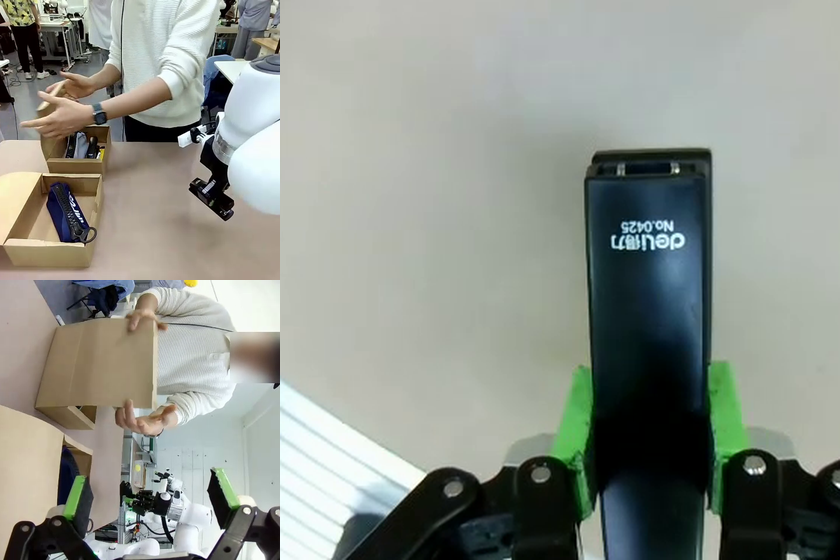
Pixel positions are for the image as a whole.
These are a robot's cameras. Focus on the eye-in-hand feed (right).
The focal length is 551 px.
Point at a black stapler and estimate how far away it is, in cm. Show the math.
Position in the image: (647, 285)
Edges: (590, 366), (708, 365)
Size in the image = sqrt((708 - 590)**2 + (366 - 365)**2) = 118 px
Physical size ~ 2.8 cm
Depth = focal length * physical size / size in the image = 551 * 2.8 / 118 = 13.1 cm
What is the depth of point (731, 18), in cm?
25.2
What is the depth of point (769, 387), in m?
0.301
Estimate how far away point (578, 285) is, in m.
0.275
